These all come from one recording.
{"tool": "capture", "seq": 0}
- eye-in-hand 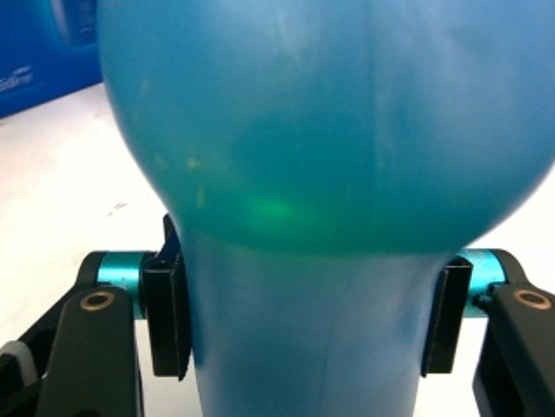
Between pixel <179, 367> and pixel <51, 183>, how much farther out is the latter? 20 centimeters
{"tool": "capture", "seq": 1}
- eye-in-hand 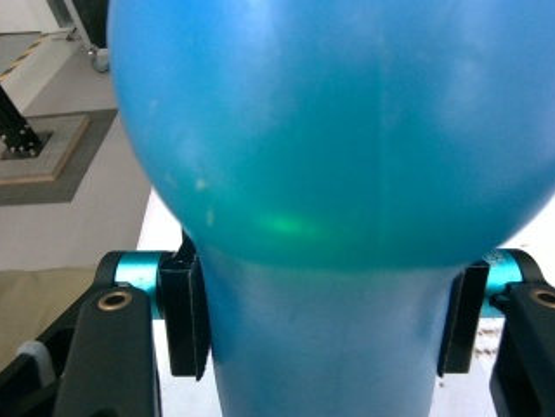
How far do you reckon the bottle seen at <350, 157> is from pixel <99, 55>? 232 centimeters
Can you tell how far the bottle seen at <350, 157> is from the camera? 4 centimeters
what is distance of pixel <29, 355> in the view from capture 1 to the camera 6 centimeters
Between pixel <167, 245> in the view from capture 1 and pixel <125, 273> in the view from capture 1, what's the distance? 23 centimeters
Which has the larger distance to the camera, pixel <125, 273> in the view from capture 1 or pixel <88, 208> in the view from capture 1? pixel <88, 208> in the view from capture 1
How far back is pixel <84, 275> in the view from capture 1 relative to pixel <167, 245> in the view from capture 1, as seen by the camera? 12 centimeters
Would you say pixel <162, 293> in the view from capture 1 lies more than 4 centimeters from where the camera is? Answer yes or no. yes
